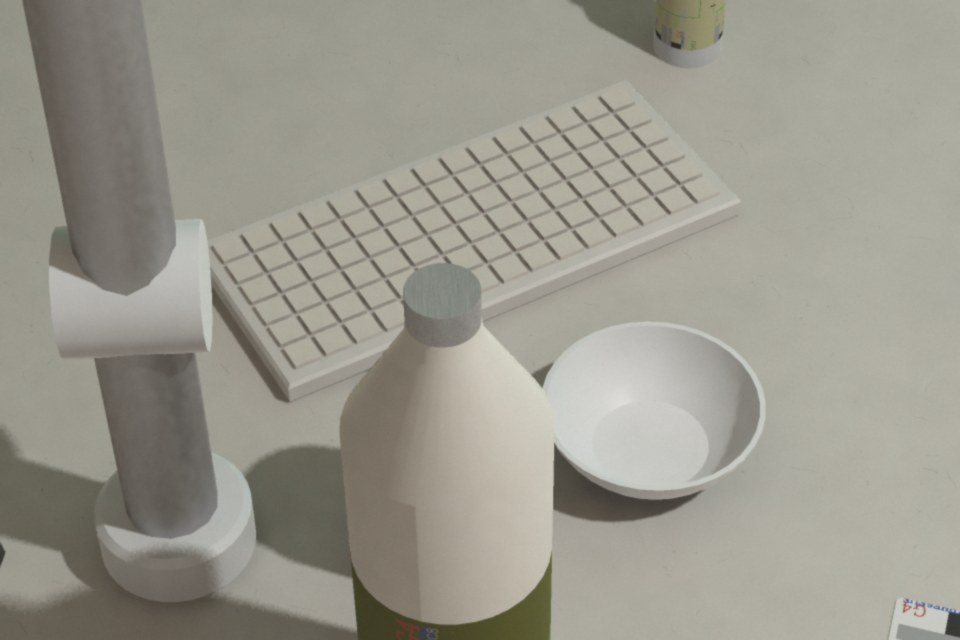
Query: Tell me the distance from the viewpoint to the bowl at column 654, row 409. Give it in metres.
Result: 1.19 m.
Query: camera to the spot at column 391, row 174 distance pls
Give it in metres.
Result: 1.31 m.
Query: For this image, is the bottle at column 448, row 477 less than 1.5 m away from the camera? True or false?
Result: True.
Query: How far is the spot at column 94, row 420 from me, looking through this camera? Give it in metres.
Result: 1.20 m.
